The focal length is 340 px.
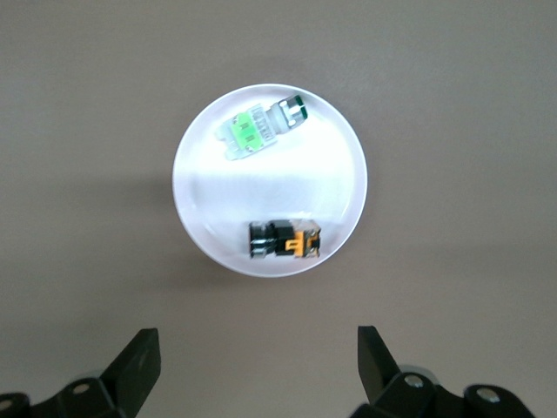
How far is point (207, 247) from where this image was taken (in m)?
0.34

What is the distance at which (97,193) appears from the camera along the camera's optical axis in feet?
1.11

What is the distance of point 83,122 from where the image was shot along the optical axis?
323 millimetres

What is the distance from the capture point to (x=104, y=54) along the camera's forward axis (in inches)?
12.19

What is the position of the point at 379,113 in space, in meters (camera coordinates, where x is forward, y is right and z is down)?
(0.323, 0.095, -0.093)

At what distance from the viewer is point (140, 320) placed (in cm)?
36.8

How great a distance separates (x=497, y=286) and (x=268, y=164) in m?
0.28

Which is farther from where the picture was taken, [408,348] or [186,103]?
[408,348]

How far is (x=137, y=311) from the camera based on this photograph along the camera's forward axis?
366 millimetres

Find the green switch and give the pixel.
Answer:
(253, 131)

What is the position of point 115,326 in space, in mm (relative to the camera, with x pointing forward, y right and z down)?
(370, -183, 129)

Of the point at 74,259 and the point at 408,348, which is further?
the point at 408,348

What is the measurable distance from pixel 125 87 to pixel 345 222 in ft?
0.81

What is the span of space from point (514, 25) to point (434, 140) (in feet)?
0.40

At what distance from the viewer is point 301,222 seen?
0.34m

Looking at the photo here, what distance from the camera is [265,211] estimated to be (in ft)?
1.12

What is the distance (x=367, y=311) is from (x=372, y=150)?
174 mm

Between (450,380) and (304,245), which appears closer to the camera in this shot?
(304,245)
